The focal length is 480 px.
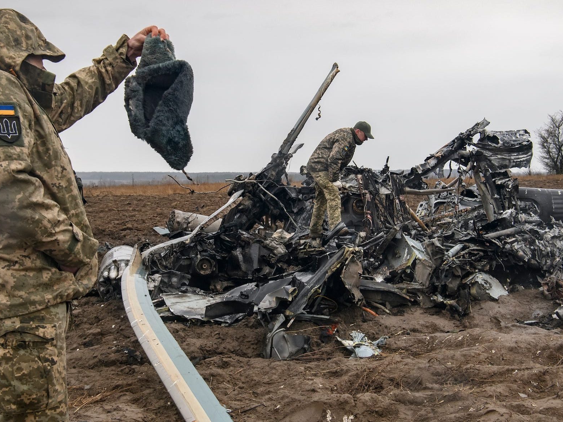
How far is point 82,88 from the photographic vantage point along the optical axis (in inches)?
98.6

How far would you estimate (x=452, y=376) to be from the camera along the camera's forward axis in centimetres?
350

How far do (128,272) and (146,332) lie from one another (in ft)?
5.46

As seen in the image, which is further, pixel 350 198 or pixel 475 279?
pixel 350 198

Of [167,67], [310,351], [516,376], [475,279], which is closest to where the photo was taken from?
[167,67]

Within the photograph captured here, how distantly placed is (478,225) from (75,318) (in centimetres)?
539

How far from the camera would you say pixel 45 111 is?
221cm

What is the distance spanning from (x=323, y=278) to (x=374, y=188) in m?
3.35

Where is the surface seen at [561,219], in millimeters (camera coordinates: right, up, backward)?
(5775, -185, -9942)

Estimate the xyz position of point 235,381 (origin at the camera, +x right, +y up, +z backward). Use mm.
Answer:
(-350, -1297, -3665)

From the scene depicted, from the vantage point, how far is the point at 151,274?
18.6 feet

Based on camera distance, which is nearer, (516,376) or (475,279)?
(516,376)

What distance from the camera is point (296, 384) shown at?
348 centimetres

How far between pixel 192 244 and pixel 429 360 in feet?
11.1

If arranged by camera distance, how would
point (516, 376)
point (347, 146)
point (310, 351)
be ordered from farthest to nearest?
1. point (347, 146)
2. point (310, 351)
3. point (516, 376)

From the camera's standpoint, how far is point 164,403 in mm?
3286

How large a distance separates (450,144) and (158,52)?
22.6ft

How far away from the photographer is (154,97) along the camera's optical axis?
280 cm

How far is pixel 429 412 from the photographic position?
2964mm

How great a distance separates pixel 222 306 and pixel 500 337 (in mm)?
2661

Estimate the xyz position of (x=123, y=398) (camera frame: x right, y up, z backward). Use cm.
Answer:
(-111, -133, -339)

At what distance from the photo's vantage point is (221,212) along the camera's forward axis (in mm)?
7087

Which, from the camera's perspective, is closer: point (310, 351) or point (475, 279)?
point (310, 351)
